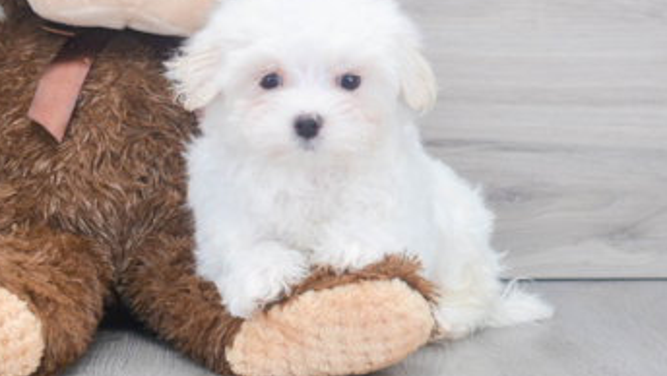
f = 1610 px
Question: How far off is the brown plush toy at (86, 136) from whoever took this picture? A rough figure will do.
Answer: approx. 1.03 m

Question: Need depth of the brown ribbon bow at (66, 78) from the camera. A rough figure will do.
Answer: approx. 1.04 m

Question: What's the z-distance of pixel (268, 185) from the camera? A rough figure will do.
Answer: approx. 0.95 m

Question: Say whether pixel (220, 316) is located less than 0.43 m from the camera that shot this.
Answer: no

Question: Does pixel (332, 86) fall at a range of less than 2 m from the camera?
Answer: yes

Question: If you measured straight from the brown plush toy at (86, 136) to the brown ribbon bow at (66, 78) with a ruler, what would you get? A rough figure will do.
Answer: approx. 0.04 m

